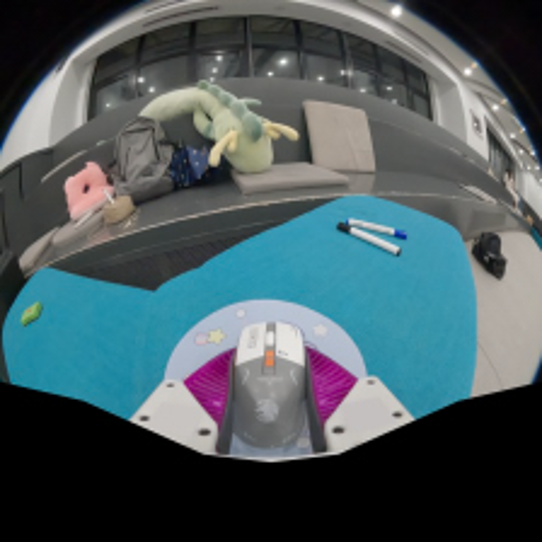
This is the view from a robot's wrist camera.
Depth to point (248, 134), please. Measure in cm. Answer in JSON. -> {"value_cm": 70.2}
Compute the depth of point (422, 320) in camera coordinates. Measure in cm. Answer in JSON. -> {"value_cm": 21.8}
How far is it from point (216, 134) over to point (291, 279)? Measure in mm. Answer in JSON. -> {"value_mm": 728}
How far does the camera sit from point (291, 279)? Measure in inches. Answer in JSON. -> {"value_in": 12.0}
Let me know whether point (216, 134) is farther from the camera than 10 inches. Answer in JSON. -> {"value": true}
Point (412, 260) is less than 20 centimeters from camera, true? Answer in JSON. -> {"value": false}
